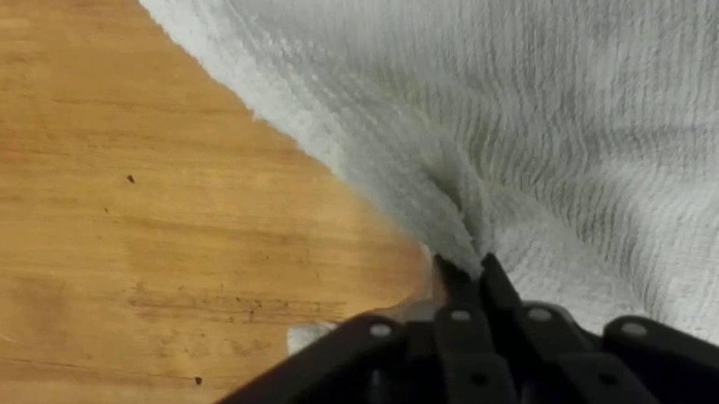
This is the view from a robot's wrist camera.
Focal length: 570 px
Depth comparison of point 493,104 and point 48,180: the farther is point 48,180.
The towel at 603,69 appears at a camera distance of 9.6 inches.
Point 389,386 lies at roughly 4.7 inches from the camera.
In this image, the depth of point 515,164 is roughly 10.2 inches.
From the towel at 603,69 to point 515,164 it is 2.1 inches.
